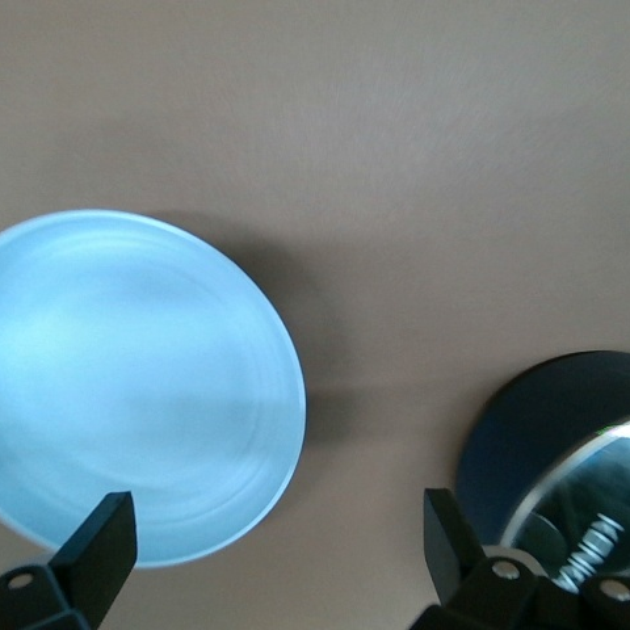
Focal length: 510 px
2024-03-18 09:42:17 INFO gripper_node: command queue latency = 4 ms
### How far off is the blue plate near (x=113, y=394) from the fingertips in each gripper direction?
100 millimeters to the left; 2 millimeters up; 122 millimeters forward

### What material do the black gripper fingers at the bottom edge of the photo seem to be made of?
They seem to be made of black plastic or coated metal.

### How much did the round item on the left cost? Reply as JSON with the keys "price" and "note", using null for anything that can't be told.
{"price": null, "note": "The photo doesn't show what it cost."}

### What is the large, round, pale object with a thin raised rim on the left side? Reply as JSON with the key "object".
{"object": "plate"}

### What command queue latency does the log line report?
4 ms

